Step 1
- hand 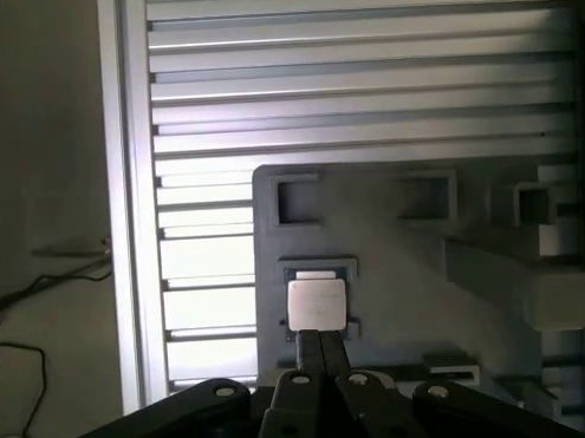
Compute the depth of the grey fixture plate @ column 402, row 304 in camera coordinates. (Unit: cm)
From the look of it, the grey fixture plate @ column 402, row 304 is 35.0 centimeters from the camera.
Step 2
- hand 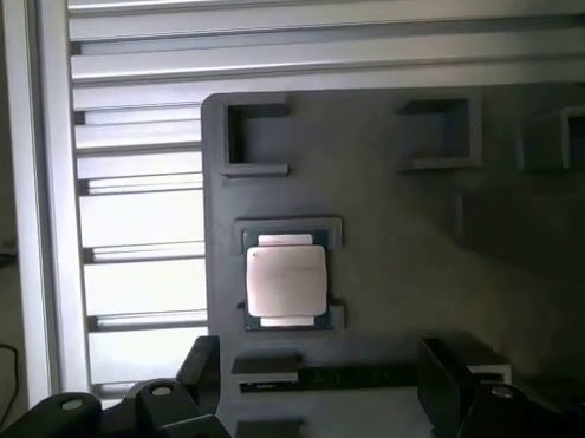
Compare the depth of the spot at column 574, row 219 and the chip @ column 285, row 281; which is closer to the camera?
Looking at the spot at column 574, row 219 and the chip @ column 285, row 281, what sits nearer the lens is the spot at column 574, row 219.
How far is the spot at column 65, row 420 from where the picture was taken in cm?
The distance from the camera to the spot at column 65, row 420 comes out to 8.9 centimeters.
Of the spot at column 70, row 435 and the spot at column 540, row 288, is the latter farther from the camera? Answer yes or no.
Yes
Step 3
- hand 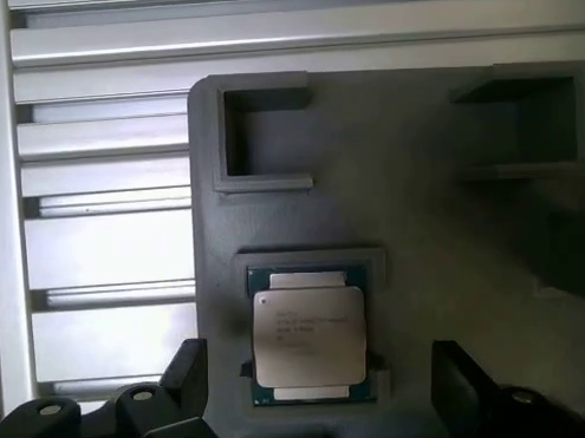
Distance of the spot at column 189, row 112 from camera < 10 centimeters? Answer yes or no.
No
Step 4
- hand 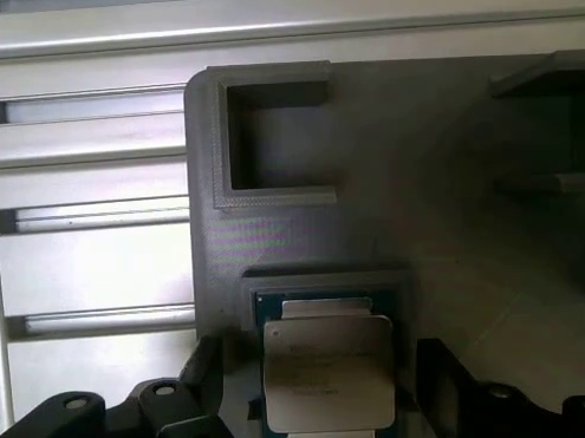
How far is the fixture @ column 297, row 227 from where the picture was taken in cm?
The fixture @ column 297, row 227 lies at roughly 16.1 centimeters from the camera.
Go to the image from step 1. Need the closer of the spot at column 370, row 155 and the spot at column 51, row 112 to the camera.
Comparing how far the spot at column 370, row 155 and the spot at column 51, row 112 are from the camera, the nearer is the spot at column 370, row 155.
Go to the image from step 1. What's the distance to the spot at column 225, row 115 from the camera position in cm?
The spot at column 225, row 115 sits 34.6 centimeters from the camera.
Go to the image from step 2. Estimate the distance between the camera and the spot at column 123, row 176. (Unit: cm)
The spot at column 123, row 176 lies at roughly 26.1 centimeters from the camera.
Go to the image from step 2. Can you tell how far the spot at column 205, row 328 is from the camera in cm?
The distance between the lens and the spot at column 205, row 328 is 26.4 centimeters.
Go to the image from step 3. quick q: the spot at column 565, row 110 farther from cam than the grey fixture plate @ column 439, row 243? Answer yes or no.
No
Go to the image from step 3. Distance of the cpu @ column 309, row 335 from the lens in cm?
The picture puts the cpu @ column 309, row 335 at a depth of 17.3 centimeters.
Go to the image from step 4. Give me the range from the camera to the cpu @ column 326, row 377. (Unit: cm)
Seen from the camera, the cpu @ column 326, row 377 lies at a depth of 14.8 centimeters.
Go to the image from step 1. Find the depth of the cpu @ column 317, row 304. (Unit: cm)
The estimated depth of the cpu @ column 317, row 304 from the camera is 33.2 centimeters.
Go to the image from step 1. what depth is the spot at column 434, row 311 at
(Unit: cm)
Relative to the camera, the spot at column 434, row 311 sits at a depth of 35.1 centimeters.
